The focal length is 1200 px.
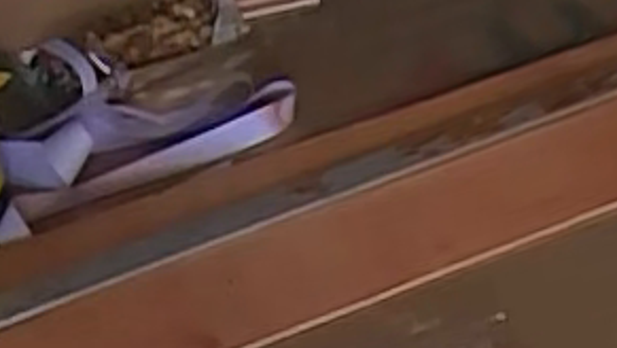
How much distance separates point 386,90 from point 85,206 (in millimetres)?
344

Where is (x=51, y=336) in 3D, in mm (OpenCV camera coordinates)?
(-187, 118, 873)

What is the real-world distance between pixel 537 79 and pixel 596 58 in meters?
0.063

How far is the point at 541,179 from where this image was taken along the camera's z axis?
37.63 inches

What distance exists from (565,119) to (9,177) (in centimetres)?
47.9

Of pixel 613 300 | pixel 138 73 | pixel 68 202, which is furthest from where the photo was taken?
pixel 138 73

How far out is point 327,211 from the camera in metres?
0.943

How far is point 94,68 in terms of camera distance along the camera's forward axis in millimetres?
1117

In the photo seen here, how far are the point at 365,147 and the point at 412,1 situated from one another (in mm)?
260

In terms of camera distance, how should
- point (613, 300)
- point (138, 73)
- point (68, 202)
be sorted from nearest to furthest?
point (613, 300) → point (68, 202) → point (138, 73)

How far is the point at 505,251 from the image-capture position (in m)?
0.907

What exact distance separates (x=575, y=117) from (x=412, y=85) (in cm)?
23.2

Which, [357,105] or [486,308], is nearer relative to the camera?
[486,308]

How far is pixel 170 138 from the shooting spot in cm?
107.6

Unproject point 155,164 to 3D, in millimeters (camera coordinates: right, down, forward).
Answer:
(-134, -8, 1046)

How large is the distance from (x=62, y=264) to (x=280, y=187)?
187mm

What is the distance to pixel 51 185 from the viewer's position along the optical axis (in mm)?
1043

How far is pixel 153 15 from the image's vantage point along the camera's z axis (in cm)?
115.6

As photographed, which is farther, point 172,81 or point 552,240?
point 172,81

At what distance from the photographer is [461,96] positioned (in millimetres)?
1063

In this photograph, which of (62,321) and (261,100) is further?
(261,100)

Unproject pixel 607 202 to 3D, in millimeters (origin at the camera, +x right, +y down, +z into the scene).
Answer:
(233, 22, 938)

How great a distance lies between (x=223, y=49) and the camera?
3.864ft
